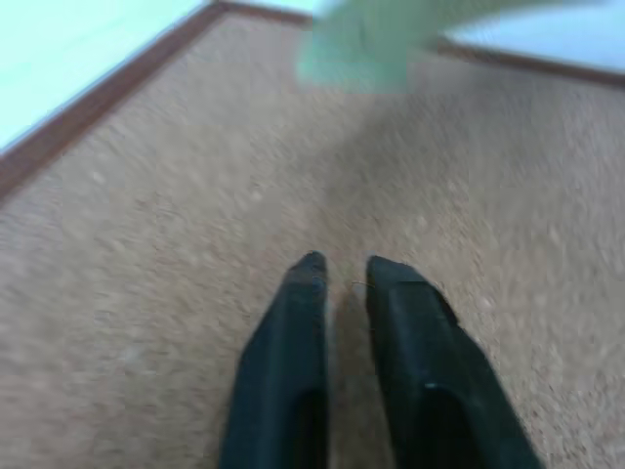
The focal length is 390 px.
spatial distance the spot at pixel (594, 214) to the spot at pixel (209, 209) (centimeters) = 14.7
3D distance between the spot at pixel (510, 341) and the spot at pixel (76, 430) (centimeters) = 11.4
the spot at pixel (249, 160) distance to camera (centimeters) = 15.2
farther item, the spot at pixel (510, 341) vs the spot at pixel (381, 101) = spot at pixel (381, 101)
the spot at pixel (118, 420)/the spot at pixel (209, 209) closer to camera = spot at pixel (118, 420)
